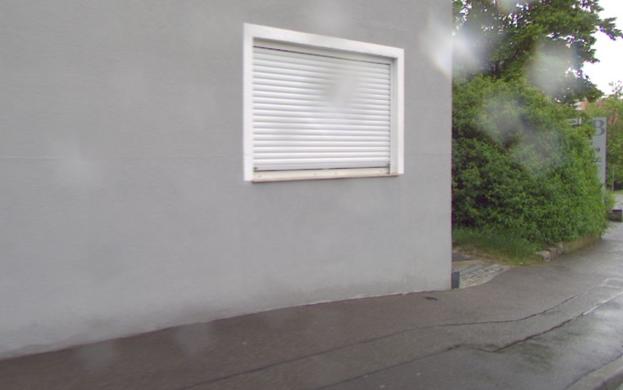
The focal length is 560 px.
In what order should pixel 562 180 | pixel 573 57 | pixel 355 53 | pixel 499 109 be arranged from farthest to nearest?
1. pixel 573 57
2. pixel 499 109
3. pixel 562 180
4. pixel 355 53

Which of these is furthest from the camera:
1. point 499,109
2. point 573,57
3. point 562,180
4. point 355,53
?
point 573,57

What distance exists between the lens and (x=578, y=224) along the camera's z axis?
11315 millimetres

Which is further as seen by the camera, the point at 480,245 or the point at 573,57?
the point at 573,57

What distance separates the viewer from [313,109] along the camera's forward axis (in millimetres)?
5658

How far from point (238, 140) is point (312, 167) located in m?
1.04

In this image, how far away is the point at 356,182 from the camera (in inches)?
235

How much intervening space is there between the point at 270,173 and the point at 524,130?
25.2ft

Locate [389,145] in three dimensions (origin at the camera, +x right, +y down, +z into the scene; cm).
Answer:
(86, -54, 647)

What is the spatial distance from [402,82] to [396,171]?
98 cm

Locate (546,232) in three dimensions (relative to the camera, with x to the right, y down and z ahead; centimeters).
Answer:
(417, 64, 1083)

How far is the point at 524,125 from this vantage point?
39.8 feet

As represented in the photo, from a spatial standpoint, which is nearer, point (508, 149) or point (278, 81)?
point (278, 81)

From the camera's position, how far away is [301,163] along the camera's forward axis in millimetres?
5550

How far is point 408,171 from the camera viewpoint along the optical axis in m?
6.58

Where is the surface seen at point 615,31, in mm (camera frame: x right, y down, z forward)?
(9044, -4754, 18205)

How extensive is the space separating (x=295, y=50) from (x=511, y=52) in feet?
49.6

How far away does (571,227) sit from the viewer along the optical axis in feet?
36.7

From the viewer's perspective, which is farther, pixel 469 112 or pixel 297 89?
pixel 469 112

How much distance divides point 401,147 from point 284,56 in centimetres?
189

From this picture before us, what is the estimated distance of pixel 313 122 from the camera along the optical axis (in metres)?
5.65

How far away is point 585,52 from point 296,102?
700 inches

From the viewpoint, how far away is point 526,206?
10.9m
